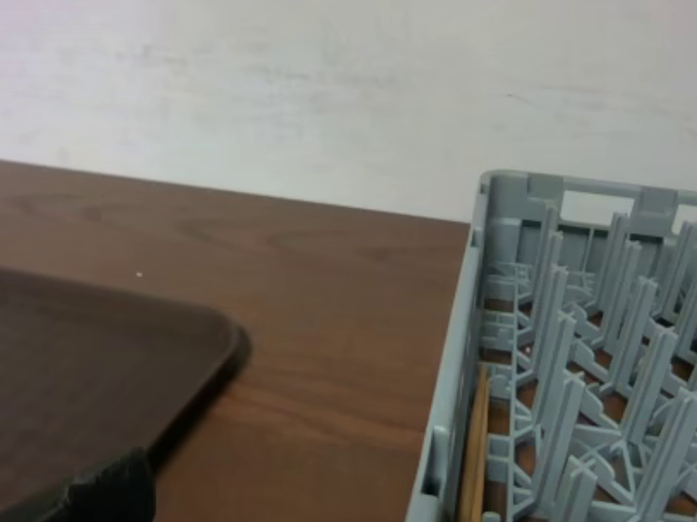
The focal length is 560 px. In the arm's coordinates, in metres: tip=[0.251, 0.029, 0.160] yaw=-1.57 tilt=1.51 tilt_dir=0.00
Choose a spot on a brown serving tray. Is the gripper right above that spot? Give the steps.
Brown serving tray: pixel (47, 373)
Where the gripper would land: below the image
Offset right in the image: about -0.238 m
Offset up in the image: about 0.218 m
Image right, in the arm's axes = (cos(yaw), sin(yaw)) = (cos(-1.57), sin(-1.57)) = (0.001, -1.000)
Image up, in the arm's axes = (-sin(yaw), cos(yaw)) = (1.000, 0.001)
Move = offset right * image right + offset up * image up = -0.238 * (0.001, -1.000) + 0.218 * (1.000, 0.001) = (0.218, 0.238) m
Goal = tip + move = (0.251, 0.029) + (0.218, 0.238) = (0.469, 0.267) m
Length of the move = sqrt(0.218^2 + 0.238^2) = 0.323 m
Lined up (within 0.02 m)? 0.323 >= 0.02, so no
